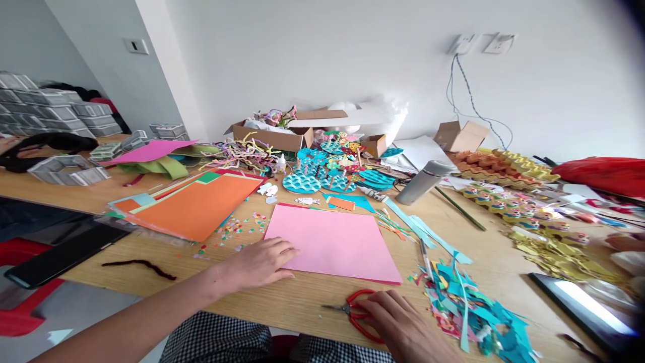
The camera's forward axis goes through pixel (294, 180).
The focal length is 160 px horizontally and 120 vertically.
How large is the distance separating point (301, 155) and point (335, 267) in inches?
19.45

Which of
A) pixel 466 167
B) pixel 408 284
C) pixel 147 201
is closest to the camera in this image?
pixel 408 284

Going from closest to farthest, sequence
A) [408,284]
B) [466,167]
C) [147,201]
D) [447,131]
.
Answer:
[408,284]
[147,201]
[466,167]
[447,131]

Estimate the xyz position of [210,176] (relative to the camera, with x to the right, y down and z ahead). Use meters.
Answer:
(-0.312, -0.022, 0.584)

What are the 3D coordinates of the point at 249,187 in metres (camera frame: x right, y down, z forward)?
(-0.151, 0.030, 0.534)

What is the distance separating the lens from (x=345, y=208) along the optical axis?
504 mm

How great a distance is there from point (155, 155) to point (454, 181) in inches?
48.37

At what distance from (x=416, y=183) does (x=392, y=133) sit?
642 mm

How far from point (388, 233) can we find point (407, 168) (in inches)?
21.89

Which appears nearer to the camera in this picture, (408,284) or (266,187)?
(408,284)

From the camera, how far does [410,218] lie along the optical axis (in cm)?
49.1

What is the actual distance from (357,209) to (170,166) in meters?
0.634

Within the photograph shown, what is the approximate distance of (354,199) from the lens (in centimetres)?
55.1

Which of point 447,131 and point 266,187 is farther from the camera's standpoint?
point 447,131

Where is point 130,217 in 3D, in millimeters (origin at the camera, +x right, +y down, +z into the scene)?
(-373, 110, 358)

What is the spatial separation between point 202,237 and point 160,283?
107 millimetres

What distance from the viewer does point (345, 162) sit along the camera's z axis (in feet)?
2.110

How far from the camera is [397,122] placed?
2.991 feet

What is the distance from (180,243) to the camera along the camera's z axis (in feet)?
1.140

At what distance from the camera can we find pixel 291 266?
0.322 metres

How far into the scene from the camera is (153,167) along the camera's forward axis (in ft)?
1.627

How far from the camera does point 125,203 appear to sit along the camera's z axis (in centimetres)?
42.9
